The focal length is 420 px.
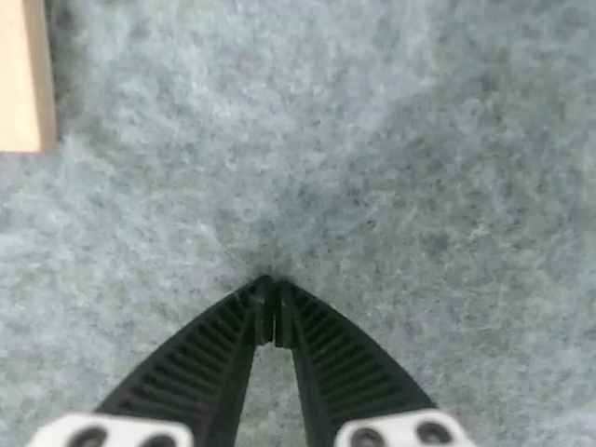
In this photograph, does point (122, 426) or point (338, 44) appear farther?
point (338, 44)

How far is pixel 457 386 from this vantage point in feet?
0.43

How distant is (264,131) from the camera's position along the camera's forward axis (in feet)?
0.35

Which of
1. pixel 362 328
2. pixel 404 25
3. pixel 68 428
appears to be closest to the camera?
pixel 68 428

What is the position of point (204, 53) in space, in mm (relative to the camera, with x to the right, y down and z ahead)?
(-21, -40, 102)

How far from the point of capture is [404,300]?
12.1cm

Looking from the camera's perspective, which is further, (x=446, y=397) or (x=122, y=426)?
(x=446, y=397)

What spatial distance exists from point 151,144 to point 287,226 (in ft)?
0.13

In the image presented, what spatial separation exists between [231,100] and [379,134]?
0.04 m

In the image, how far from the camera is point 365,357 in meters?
0.09

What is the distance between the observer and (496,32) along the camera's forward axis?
0.10 metres

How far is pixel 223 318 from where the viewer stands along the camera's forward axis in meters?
0.10

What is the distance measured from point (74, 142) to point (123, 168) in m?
0.01

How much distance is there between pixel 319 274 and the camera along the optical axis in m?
0.12

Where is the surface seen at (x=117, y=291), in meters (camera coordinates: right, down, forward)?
(-0.049, 0.020, 0.118)

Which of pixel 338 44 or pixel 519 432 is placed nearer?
pixel 338 44

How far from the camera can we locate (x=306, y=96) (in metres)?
0.10

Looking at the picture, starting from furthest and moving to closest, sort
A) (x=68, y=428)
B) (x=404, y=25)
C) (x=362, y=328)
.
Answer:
(x=362, y=328) > (x=404, y=25) > (x=68, y=428)

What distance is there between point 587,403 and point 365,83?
0.12 m

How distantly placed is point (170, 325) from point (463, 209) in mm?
87

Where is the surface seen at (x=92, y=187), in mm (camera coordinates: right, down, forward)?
(-52, -8, 110)

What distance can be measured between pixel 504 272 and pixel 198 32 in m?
0.10

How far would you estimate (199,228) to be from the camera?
11.3 centimetres
